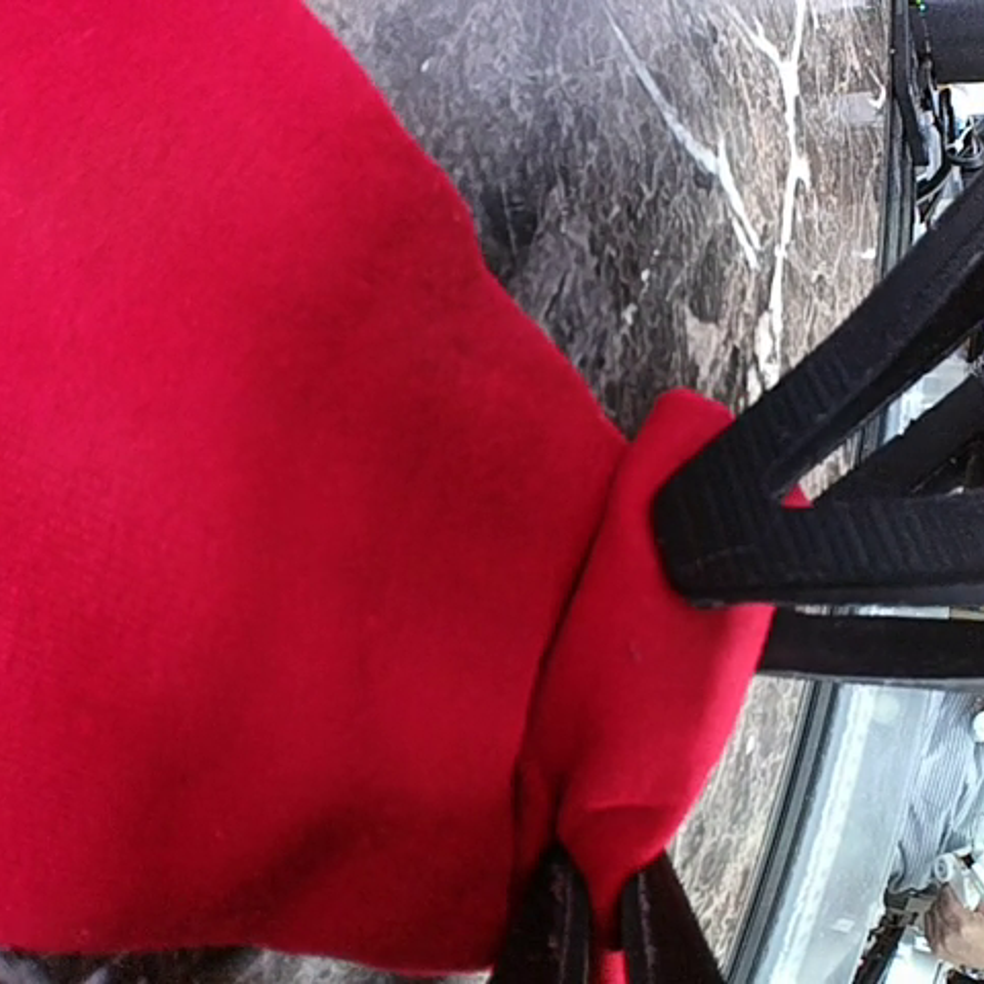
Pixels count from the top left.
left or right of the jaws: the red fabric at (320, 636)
Left
